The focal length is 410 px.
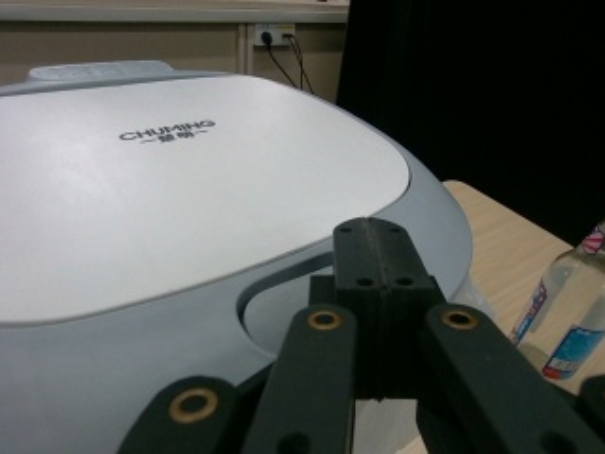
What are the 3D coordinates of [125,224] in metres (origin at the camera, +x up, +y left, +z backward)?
(0.001, 0.050, -0.121)

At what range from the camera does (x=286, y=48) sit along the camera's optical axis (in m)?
1.670

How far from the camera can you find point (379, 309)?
0.078 meters

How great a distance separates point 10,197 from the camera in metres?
0.126

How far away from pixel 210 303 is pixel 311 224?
3.5 centimetres

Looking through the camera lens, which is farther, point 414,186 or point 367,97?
point 367,97

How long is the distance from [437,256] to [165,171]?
0.095 meters

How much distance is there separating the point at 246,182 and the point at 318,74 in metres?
1.792

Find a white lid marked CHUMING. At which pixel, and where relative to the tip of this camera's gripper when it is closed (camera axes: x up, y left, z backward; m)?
(169, 190), offset (0.019, 0.061, -0.023)

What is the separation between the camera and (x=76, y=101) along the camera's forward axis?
7.22 inches

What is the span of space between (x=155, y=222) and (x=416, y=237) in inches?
2.98

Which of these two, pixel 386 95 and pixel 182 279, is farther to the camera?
pixel 386 95

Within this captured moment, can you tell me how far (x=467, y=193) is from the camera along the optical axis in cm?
66.9

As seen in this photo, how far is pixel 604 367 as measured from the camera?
39.7 cm

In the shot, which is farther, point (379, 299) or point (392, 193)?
point (392, 193)

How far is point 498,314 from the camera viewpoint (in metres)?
0.447

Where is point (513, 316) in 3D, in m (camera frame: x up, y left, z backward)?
(-0.102, -0.240, -0.449)

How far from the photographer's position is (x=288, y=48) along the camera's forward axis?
1.674 metres
